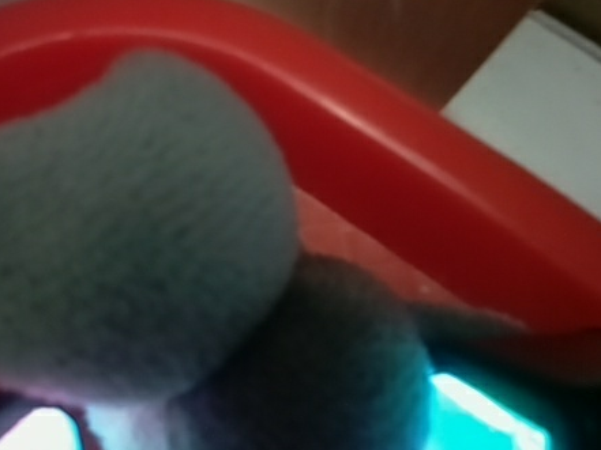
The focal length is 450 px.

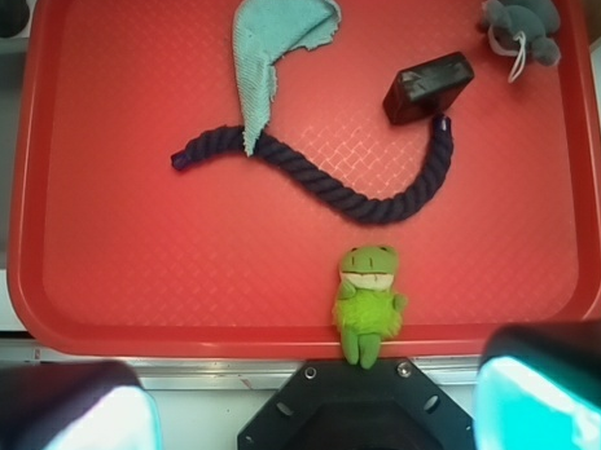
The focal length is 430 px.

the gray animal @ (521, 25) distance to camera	27.0 cm
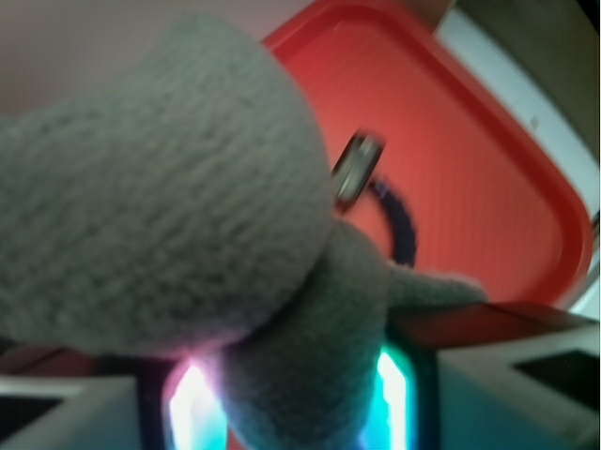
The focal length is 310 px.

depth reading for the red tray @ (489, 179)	23.4 cm
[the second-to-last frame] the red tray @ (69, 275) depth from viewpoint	29.8 cm
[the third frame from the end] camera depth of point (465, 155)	7.3 cm
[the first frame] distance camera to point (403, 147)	7.2 cm
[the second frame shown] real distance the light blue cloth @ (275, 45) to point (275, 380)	23.5 cm
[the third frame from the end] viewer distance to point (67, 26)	7.0 cm
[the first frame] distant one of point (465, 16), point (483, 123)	Point (483, 123)
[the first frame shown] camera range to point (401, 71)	8.0 cm
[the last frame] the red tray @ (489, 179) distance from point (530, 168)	3.3 cm
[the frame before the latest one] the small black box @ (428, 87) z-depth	26.5 cm
